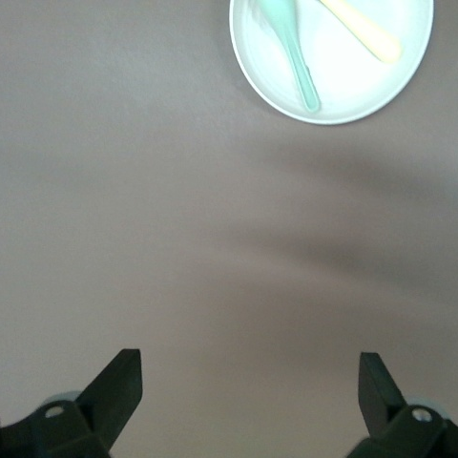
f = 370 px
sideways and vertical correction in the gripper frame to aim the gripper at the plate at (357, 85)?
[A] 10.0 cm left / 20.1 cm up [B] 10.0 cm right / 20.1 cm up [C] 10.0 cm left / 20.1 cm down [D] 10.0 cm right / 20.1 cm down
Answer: [B]
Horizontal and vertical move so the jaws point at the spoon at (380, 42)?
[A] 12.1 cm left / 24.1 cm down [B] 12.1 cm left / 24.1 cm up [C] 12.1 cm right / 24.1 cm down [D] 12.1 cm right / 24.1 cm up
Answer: [D]
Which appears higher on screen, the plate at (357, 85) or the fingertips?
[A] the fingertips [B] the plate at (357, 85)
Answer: [B]
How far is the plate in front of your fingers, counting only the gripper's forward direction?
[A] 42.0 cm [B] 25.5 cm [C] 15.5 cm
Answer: [B]
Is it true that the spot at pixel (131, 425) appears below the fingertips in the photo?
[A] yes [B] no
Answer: [A]
